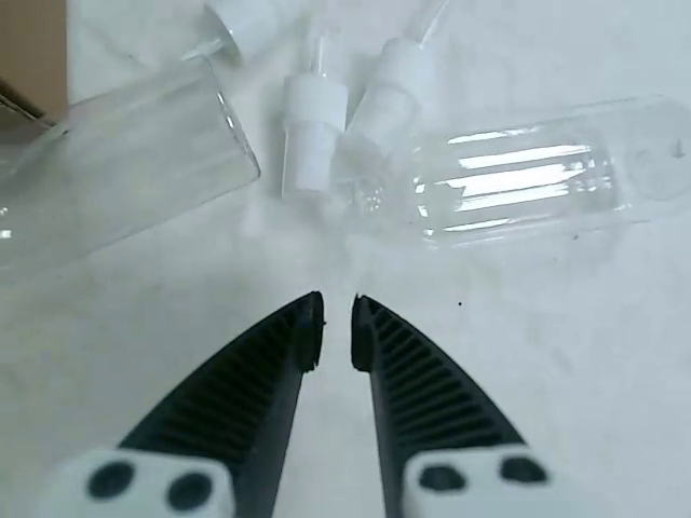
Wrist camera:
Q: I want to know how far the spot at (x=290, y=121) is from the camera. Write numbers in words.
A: seven inches
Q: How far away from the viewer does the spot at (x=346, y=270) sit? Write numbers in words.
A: seven inches
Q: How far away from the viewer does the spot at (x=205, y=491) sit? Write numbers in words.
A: three inches
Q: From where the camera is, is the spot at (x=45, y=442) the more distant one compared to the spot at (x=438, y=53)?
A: no
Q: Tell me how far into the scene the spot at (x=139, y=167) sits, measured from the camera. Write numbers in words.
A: seven inches
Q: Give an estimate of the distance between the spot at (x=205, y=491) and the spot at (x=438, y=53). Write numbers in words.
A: seven inches
